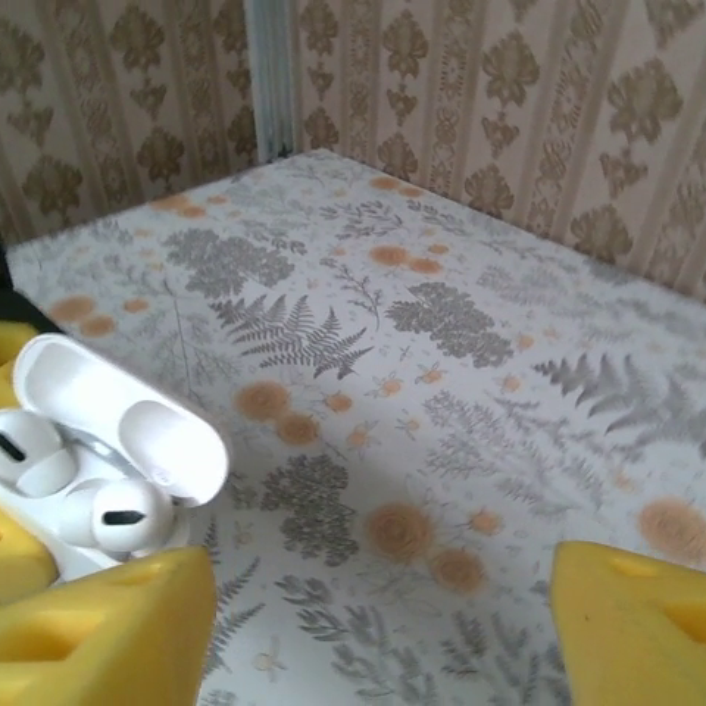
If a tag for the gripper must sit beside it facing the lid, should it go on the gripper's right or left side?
left
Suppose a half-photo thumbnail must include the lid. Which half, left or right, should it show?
left
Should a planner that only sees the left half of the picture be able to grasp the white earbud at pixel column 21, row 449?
yes
